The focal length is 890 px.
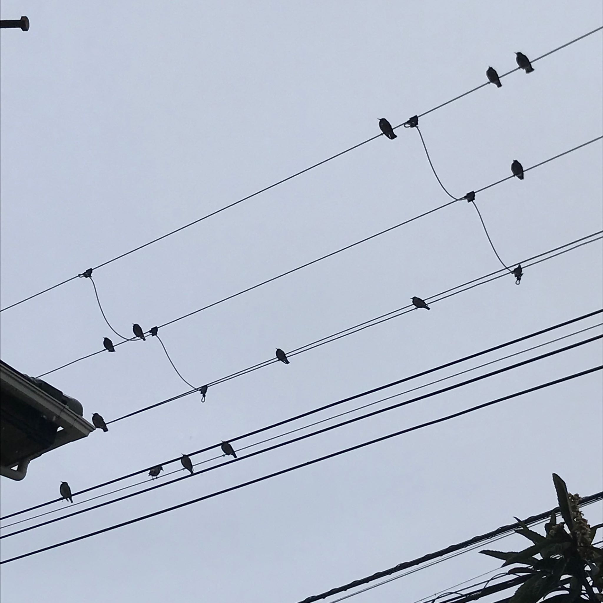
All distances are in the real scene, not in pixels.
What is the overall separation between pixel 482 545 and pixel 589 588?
4.87ft

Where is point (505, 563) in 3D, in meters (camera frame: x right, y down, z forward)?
(2.14, 2.74, 9.32)

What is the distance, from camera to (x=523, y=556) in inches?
358

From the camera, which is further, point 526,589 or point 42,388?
point 526,589

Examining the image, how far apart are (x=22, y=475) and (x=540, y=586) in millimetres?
5243

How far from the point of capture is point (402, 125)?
429 inches

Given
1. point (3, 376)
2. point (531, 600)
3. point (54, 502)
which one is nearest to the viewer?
point (3, 376)

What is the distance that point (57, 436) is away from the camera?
22.1 ft

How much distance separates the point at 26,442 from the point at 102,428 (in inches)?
235

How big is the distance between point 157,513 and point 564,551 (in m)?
4.75

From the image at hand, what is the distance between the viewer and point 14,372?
6480 mm

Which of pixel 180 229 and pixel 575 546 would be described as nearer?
pixel 575 546

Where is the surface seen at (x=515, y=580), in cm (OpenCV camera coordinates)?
(223, 291, 928)

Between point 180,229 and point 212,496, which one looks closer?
point 212,496

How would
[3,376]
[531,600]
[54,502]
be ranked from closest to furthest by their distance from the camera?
[3,376] < [531,600] < [54,502]

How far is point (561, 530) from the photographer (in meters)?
8.95

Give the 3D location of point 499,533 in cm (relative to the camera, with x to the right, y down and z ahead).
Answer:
(220, 258, 991)

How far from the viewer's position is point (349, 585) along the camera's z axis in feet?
35.3

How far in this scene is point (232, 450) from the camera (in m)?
11.3

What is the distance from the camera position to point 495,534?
9906 mm

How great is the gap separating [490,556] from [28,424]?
213 inches

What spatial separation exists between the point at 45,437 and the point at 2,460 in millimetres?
365
